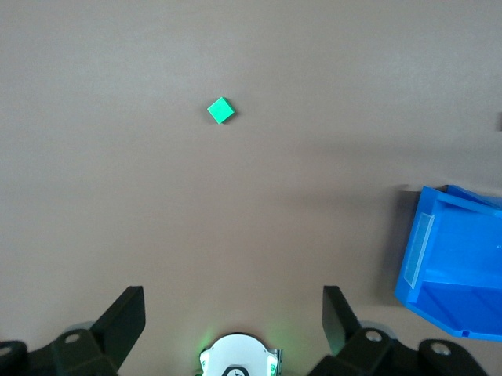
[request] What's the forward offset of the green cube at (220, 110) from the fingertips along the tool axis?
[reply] Still 40.8 cm.
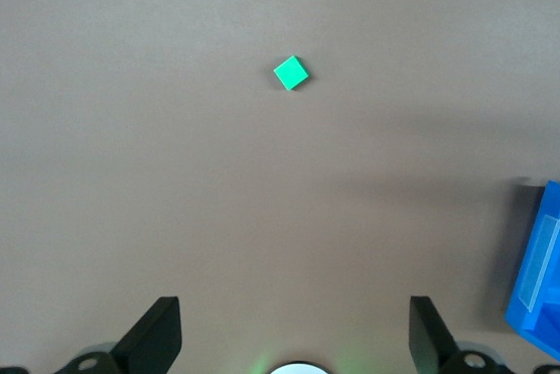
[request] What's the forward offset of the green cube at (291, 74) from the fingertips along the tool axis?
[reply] Still 40.3 cm.
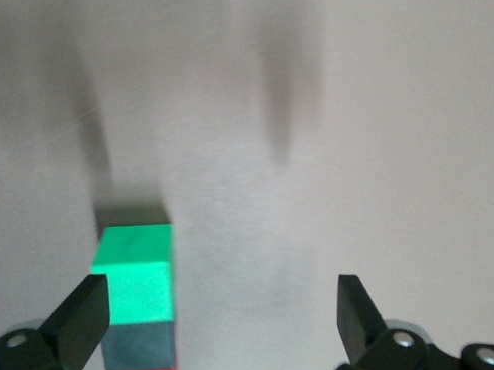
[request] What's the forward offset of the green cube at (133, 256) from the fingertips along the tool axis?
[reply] Still 0.8 cm.
